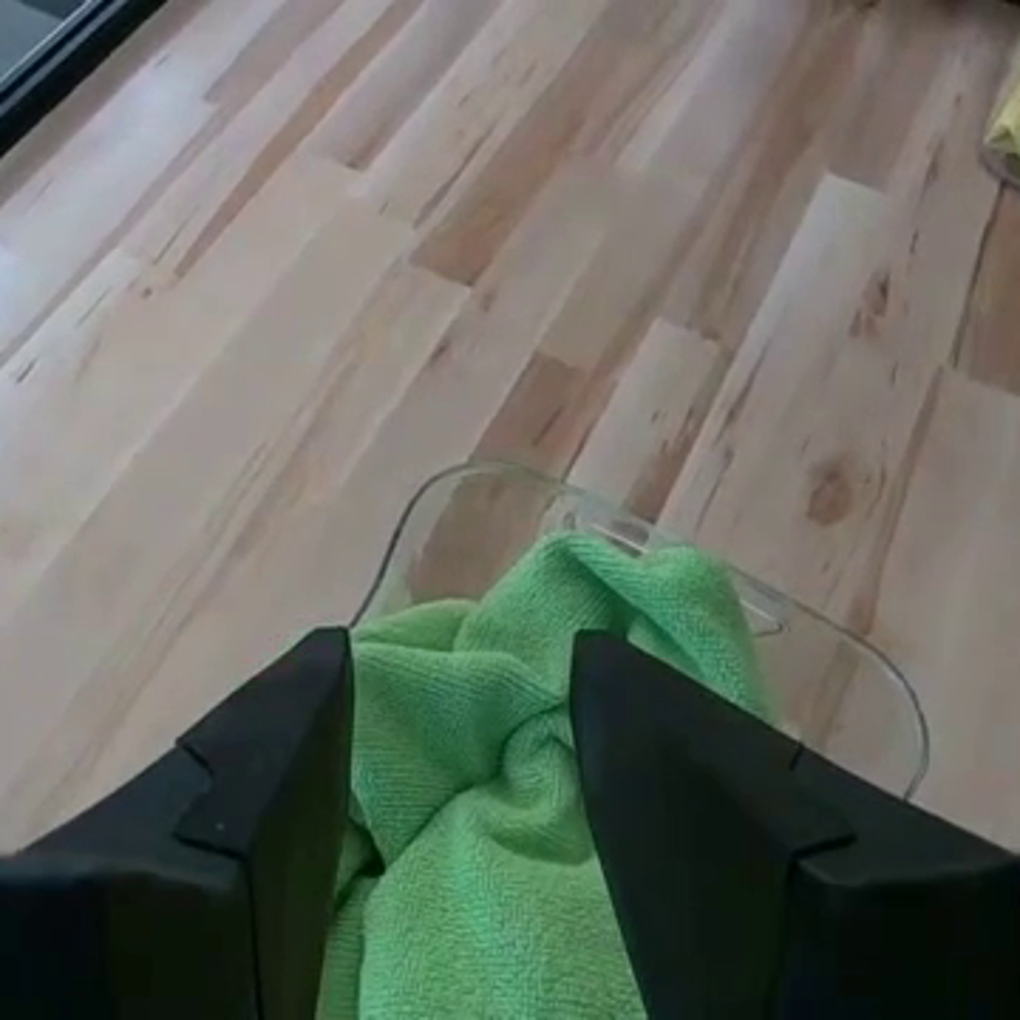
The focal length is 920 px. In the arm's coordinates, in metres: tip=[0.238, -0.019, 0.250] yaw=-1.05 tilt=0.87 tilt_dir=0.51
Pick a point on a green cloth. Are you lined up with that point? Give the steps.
Green cloth: at (474, 922)
Going straight down, the gripper lands at: (422, 882)
Error right in the image ≈ 0.013 m
Error up in the image ≈ -0.011 m
Image right, in the arm's axes = (cos(yaw), sin(yaw)) = (cos(-1.05), sin(-1.05)) = (0.498, -0.867)
Image up, in the arm's axes = (-sin(yaw), cos(yaw)) = (0.867, 0.498)
Move = error right × image right + error up × image up = 0.013 × (0.498, -0.867) + (-0.011) × (0.867, 0.498) = (-0.003, -0.017) m
Target = tip + move = (0.238, -0.019) + (-0.003, -0.017) = (0.235, -0.036) m
Distance to move = √((-0.003)² + (-0.017)²) = 0.017 m
Lined up (within 0.02 m)? 0.017 < 0.02, so yes
